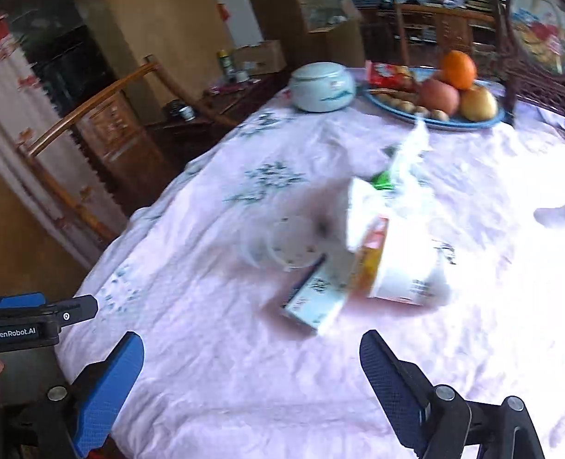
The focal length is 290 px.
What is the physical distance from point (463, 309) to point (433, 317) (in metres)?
0.033

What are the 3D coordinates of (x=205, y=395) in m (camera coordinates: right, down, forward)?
(-0.067, 0.148, 0.218)

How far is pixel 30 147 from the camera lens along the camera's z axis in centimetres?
52.1

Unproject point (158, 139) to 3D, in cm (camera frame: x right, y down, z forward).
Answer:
(-87.5, -67.3, 186.2)

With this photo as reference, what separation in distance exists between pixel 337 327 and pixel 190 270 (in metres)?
0.185

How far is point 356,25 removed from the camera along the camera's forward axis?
8.231 ft

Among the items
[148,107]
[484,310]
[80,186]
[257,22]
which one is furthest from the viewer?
[257,22]

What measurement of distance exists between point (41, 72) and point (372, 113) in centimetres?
377.6

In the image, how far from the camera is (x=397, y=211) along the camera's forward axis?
0.267 meters

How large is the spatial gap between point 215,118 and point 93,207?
1136 mm

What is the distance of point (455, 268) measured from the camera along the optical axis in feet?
0.707

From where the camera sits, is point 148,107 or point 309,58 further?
point 309,58

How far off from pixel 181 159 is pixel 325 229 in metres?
1.904

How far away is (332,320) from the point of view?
24.9 centimetres

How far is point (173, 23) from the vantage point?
1.604 meters

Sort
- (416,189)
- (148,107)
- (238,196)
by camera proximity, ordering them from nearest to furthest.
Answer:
(416,189)
(238,196)
(148,107)

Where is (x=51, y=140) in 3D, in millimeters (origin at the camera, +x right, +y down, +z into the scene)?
(-620, -268, 565)

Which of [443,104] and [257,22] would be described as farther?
[257,22]

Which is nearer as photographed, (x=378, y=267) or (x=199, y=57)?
(x=378, y=267)

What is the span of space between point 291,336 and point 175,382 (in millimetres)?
120

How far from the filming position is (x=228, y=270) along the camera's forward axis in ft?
1.039

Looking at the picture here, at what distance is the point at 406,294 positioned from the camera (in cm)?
22.1

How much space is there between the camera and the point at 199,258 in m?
0.338
